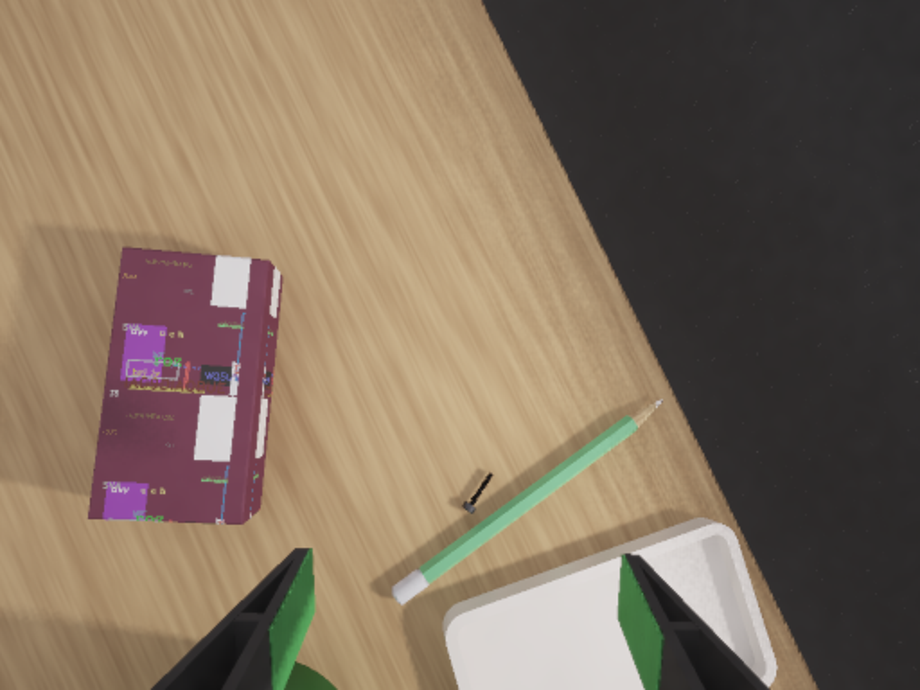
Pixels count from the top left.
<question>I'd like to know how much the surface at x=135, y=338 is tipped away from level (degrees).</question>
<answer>0</answer>
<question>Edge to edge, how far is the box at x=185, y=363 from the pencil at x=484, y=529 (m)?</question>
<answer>0.063</answer>
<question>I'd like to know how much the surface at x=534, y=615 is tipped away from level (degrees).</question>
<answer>0</answer>
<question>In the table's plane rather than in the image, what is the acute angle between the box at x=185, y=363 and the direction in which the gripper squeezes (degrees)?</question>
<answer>87</answer>
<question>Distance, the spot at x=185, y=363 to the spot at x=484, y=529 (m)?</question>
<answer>0.133</answer>
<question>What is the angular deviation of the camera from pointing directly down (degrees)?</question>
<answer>9</answer>
